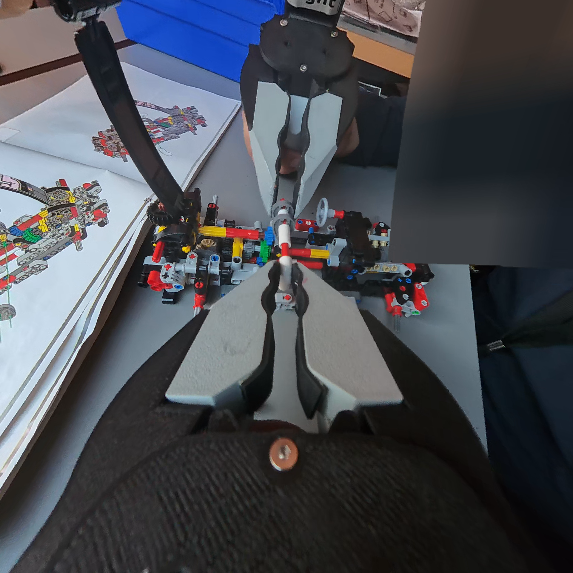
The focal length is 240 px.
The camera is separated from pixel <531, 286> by 24 centimetres.
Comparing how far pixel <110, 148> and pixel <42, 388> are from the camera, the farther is pixel <110, 148>.
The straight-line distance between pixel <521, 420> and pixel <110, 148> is 49 centimetres.
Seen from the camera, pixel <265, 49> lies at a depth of 18 centimetres.
